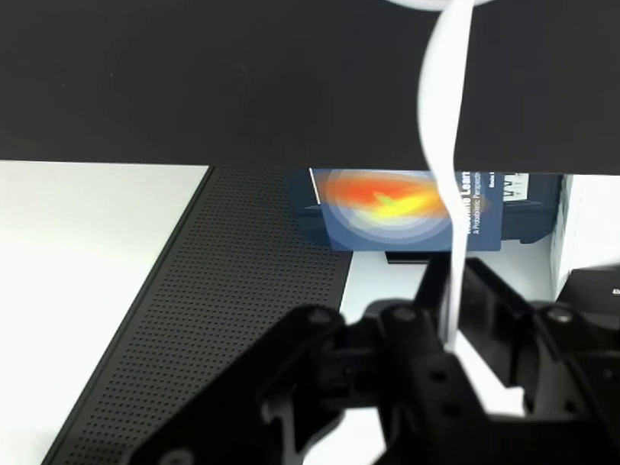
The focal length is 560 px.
extra depth of point (x=203, y=98) over the white spoon at (x=442, y=87) = 244 mm
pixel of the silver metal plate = no silver metal plate in this image
